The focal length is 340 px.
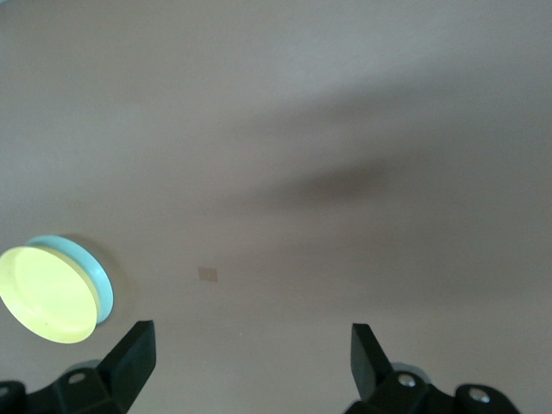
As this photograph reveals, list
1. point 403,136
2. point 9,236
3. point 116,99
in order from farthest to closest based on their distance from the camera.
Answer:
point 9,236 > point 116,99 > point 403,136

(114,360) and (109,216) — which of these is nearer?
(114,360)

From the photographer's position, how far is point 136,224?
1.635 feet

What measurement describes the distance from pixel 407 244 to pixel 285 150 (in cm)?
19.5

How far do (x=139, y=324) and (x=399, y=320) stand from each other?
40.8cm

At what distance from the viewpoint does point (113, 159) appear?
1.534 feet

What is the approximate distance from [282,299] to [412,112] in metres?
0.306

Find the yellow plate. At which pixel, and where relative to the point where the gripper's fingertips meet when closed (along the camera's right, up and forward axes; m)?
(47, 293), offset (-0.380, -0.085, 0.397)

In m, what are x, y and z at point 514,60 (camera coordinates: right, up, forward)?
(0.237, 0.148, 0.332)

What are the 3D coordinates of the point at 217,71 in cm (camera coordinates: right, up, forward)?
(-7.2, 16.3, 39.5)

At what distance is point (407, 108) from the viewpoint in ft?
1.204

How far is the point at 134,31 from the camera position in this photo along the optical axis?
0.398 meters

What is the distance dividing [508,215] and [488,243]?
1.59 inches

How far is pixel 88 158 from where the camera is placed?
475 mm

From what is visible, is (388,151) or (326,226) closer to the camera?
(388,151)

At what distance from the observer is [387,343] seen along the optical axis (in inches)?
18.93

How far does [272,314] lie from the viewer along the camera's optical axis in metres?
0.504

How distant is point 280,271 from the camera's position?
0.474 meters
